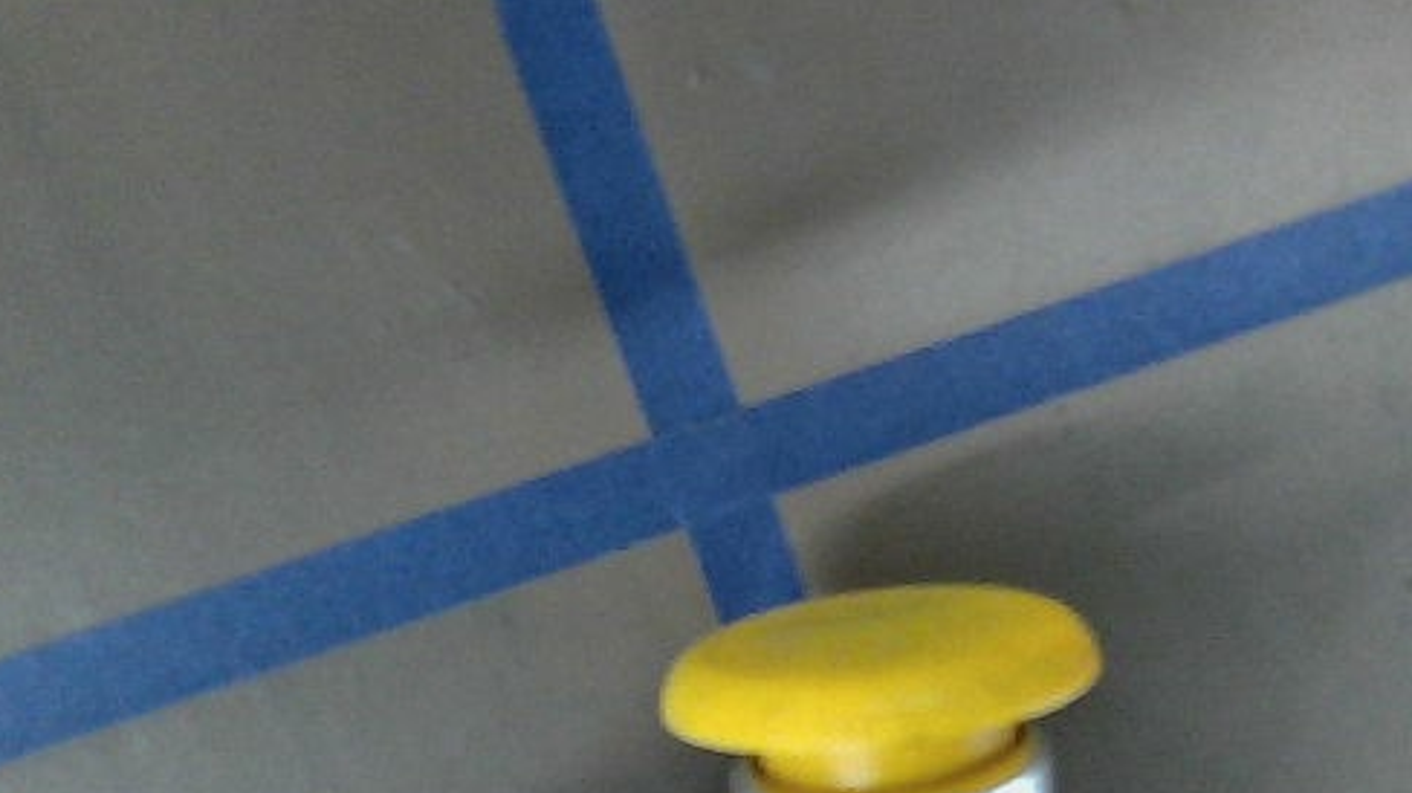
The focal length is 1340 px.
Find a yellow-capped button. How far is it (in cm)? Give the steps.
Position in the image: (901, 687)
Edges: (663, 713), (1098, 669)
Span in pixels = sqrt((1098 - 663)^2 + (713 - 669)^2) = 437 px
True span: about 4.2 cm
Distance from the camera = focal length * true span / span in pixels = 1340 * 4.2 / 437 = 12.9 cm
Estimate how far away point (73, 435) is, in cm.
13.8
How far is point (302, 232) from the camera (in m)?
0.14
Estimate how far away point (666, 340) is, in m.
0.14
